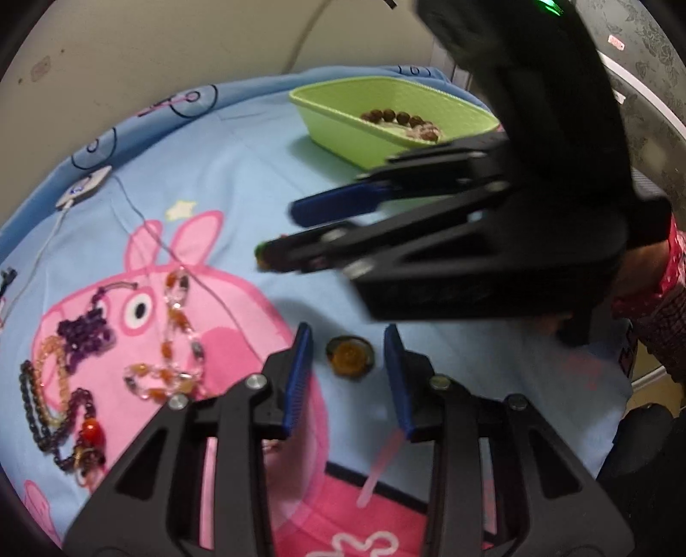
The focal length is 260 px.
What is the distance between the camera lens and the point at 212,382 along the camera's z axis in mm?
111

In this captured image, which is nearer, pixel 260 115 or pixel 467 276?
pixel 467 276

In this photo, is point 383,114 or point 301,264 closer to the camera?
point 301,264

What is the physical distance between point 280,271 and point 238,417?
0.075 m

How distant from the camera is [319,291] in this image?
14.5 cm

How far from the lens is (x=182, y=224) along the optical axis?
0.554 ft

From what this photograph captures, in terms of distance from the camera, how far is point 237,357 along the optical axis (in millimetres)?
120

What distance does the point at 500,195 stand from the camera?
6.7cm

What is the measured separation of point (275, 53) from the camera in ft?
0.974

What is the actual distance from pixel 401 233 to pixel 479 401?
59 millimetres

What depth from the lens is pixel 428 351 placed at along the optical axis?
12.8 cm

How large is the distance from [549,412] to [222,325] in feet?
0.641

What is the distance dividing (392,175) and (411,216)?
46 millimetres

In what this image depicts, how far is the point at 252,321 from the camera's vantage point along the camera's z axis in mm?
132

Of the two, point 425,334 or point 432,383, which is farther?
point 425,334

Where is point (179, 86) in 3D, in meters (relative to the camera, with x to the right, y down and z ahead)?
(-0.233, -0.258, 0.245)

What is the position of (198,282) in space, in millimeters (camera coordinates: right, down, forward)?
(-89, 7, 142)
